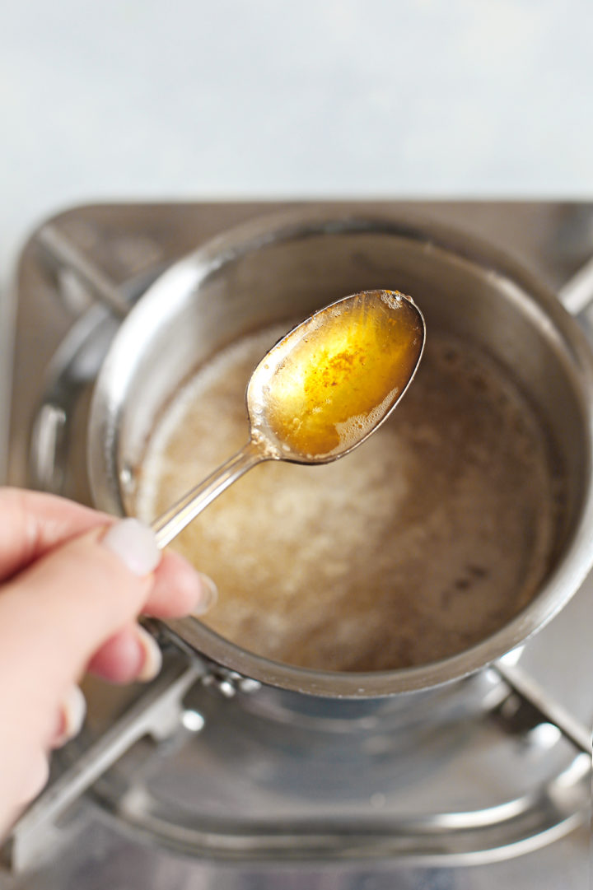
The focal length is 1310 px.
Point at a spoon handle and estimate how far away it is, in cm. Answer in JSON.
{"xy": [206, 493], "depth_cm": 30.2}
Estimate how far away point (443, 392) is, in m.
0.385
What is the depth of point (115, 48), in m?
0.466
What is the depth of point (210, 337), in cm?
38.1
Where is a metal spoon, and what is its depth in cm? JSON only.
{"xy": [318, 392], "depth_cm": 32.5}
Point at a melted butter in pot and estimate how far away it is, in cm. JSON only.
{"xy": [368, 515], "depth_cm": 37.3}
